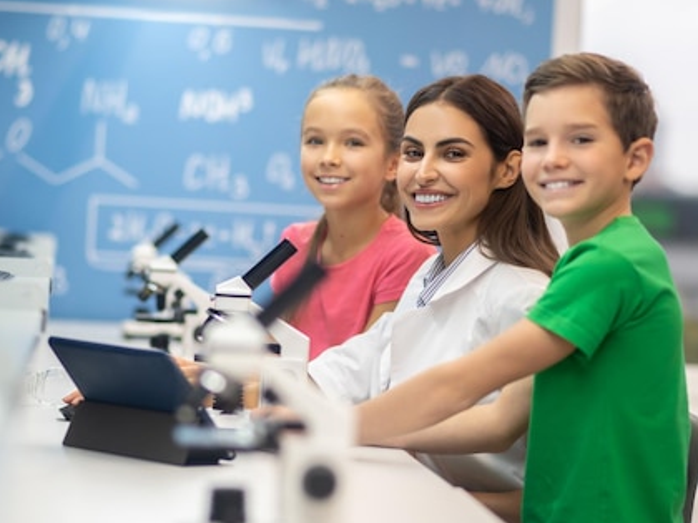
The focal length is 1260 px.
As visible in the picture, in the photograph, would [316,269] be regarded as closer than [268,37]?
Yes

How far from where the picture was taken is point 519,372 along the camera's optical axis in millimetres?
1717

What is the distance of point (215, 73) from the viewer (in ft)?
13.8

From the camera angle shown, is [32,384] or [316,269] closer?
[316,269]

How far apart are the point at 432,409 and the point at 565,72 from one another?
1.78 feet

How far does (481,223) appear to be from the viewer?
7.34 feet

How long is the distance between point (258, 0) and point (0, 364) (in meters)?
3.18

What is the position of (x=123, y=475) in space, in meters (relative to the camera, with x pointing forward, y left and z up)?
(1.63, 0.29, -0.28)

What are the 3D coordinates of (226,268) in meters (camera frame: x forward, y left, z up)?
(4.23, 0.41, -0.02)

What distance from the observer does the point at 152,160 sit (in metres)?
4.21

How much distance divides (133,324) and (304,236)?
472 millimetres

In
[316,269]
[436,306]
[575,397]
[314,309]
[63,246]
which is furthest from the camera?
[63,246]

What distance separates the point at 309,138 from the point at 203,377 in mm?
1426

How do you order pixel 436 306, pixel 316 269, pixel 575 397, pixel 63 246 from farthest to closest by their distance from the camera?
pixel 63 246, pixel 436 306, pixel 575 397, pixel 316 269

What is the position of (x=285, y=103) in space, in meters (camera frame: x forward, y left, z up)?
(4.25, 0.22, 0.53)

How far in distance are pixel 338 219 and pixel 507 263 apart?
2.49ft

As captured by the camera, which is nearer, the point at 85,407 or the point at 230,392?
the point at 230,392

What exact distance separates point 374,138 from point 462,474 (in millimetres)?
908

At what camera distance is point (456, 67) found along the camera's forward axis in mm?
4337

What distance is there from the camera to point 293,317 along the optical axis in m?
2.80

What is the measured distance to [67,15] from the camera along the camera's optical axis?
4.15m

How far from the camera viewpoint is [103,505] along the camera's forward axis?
144cm

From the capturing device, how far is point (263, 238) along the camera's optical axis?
168 inches
